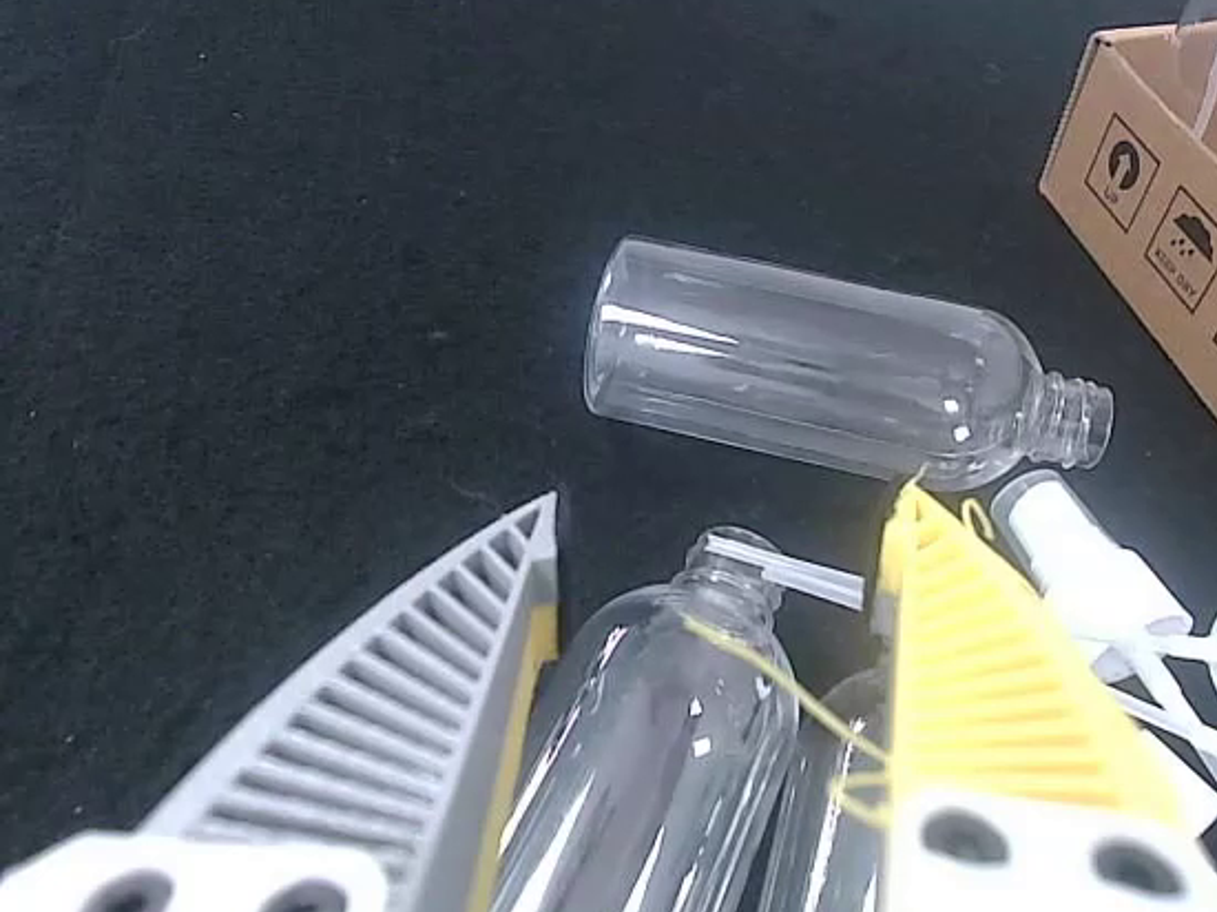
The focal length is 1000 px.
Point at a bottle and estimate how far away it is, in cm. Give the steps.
Pixel: (735, 350)
Edge pixels: (590, 322), (1110, 431)
Size in pixels = √((1110 - 590)² + (431 - 322)²) = 531 px
Real size ≈ 11.7 cm
Depth = focal length · real size / size in pixels = 1000 · 11.7 / 531 = 22.0 cm
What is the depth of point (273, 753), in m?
0.088
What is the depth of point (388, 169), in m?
0.317
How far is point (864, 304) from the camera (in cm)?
22.7
